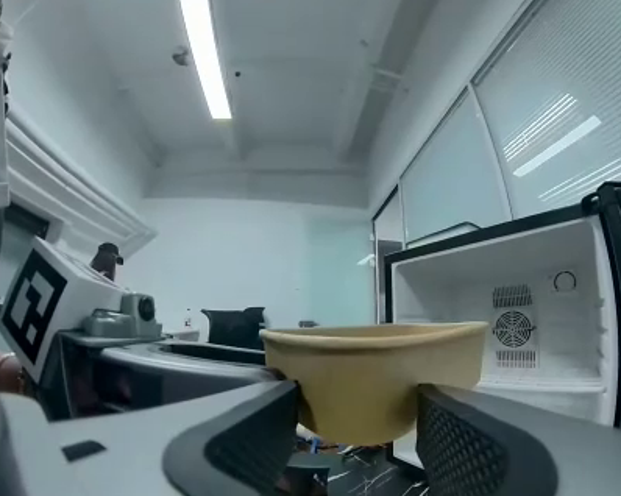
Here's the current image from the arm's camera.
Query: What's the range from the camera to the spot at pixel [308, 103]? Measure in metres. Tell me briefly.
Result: 2.575 metres.
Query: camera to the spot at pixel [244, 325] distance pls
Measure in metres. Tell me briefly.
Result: Roughly 1.107 metres.
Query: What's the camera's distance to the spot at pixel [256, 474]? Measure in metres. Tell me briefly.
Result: The depth is 0.059 metres.
